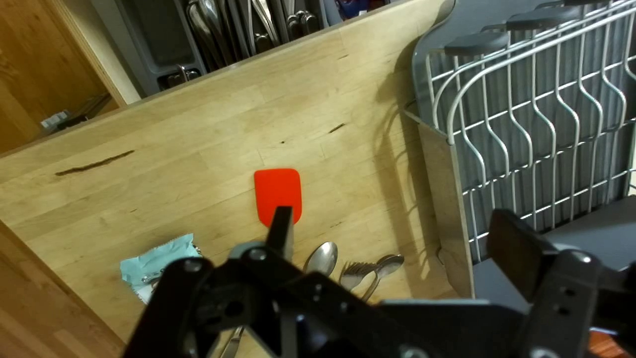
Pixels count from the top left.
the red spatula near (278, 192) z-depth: 45.2 cm
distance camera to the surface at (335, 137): 44.0 cm
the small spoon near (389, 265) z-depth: 54.2 cm
